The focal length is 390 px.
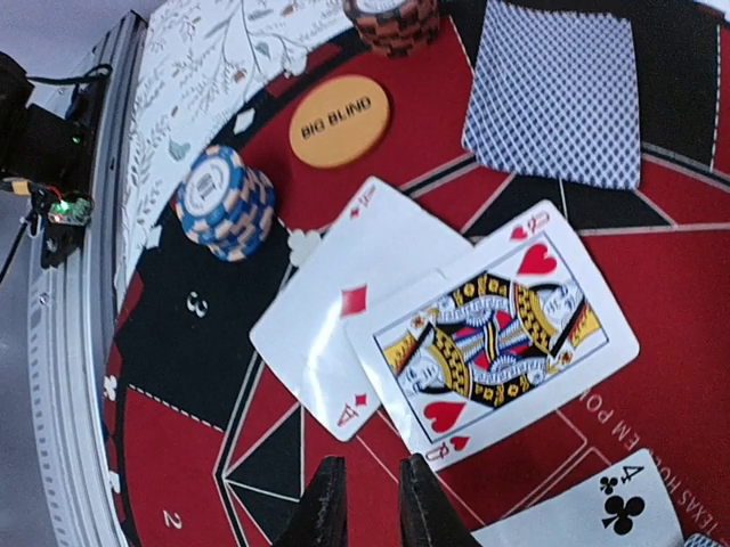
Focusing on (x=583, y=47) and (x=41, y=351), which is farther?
(x=41, y=351)

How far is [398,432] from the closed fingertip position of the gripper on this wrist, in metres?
0.03

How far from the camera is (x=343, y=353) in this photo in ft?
0.46

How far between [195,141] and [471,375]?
0.647 ft

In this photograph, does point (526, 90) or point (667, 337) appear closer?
point (667, 337)

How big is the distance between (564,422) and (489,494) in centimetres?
3.4

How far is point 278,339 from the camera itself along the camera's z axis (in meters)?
0.15

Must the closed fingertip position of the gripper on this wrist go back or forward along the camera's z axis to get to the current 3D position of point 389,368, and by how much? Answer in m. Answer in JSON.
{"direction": "forward", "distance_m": 0.037}

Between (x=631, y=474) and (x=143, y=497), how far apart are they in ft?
0.76

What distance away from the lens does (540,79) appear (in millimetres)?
131

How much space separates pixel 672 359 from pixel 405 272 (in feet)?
0.33

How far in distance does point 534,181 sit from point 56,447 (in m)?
0.35

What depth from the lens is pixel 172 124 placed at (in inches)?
8.84

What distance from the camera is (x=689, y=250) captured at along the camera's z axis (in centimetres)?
10.3

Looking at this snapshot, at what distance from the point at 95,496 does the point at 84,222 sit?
0.20m

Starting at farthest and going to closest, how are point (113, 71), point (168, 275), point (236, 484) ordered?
point (113, 71), point (168, 275), point (236, 484)

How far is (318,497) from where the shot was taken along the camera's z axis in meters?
0.07

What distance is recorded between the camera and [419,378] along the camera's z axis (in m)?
0.13

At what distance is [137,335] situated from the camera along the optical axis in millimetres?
189

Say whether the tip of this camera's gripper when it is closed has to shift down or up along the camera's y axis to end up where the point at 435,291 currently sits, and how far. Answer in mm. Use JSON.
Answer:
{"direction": "up", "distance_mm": 45}

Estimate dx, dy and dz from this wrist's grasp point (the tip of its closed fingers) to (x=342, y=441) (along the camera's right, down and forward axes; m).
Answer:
(-0.010, 0.011, 0.041)

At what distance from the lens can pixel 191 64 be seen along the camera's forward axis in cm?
23.7

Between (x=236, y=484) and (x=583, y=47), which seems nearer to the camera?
(x=583, y=47)

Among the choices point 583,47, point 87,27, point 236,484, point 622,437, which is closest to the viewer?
point 622,437

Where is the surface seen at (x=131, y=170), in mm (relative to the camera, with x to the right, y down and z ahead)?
(-165, -70, 232)

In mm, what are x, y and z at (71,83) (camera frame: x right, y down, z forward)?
(-263, -166, 248)

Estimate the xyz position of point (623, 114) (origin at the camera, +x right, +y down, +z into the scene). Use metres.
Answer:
(0.094, -0.058, 0.114)
